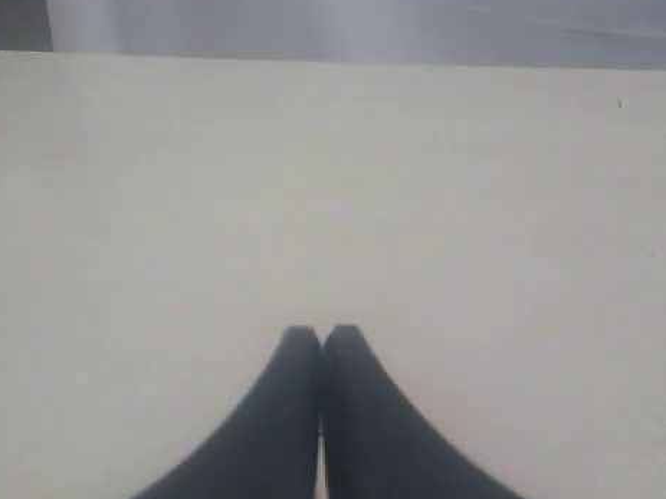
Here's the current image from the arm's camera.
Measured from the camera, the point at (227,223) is 452 millimeters away.
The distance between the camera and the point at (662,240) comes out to 435 millimeters.
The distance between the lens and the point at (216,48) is 955 millimeters.
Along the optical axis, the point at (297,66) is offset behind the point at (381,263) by 239 millimeters.
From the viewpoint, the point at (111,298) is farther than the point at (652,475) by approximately 89 millimeters.
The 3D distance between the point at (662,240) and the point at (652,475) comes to 175 millimeters.
